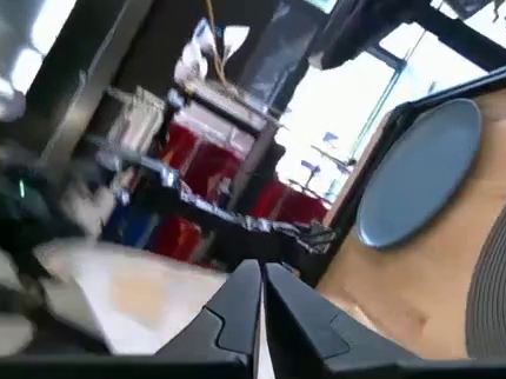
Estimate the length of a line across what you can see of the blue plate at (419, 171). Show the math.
True span ≈ 25.5 cm
Opposite edges: (363, 243), (475, 106)
Span in pixels = √((475 − 363)² + (243 − 106)²) = 177 px
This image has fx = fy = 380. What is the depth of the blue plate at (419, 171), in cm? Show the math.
Distance = focal length × true span ÷ span in pixels = 380 × 25.5 ÷ 177 = 54.7 cm
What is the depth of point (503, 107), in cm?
50.2
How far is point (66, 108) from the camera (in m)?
2.840
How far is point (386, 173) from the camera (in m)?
0.701
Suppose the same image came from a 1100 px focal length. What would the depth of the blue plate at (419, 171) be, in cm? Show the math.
Distance = focal length × true span ÷ span in pixels = 1100 × 25.5 ÷ 177 = 158.5 cm
